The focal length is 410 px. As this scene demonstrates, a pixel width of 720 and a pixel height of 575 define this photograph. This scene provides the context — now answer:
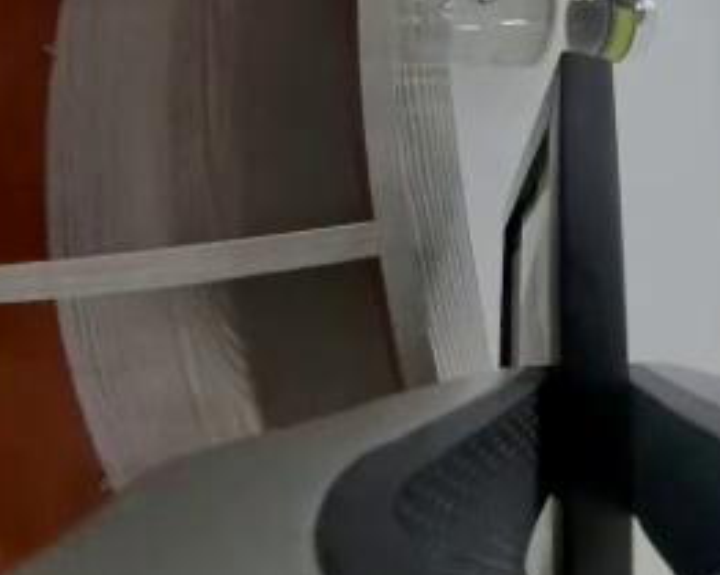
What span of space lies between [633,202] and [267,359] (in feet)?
0.93

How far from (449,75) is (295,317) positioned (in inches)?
6.92

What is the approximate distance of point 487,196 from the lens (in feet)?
0.86

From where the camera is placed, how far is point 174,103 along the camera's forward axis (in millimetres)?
243

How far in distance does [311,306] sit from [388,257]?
13.6 cm

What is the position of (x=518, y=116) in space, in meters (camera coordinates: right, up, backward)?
(0.102, 0.116, -0.255)

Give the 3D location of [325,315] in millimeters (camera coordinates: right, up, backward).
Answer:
(-20, -16, -267)

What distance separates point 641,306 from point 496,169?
168 mm

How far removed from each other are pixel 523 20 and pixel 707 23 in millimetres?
283

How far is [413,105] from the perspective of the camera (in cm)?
24.1

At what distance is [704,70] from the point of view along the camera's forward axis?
25.8 centimetres

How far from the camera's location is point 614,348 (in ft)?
0.30

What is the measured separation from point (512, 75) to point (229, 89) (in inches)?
7.23

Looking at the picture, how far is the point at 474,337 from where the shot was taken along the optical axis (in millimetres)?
268

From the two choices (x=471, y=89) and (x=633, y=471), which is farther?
(x=471, y=89)

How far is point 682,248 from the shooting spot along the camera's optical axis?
281 millimetres

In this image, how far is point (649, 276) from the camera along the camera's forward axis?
0.28m

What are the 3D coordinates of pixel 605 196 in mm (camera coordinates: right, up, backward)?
(62, 22, -93)

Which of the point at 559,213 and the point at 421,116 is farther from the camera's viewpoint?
the point at 421,116

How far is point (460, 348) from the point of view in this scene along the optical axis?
0.876 ft
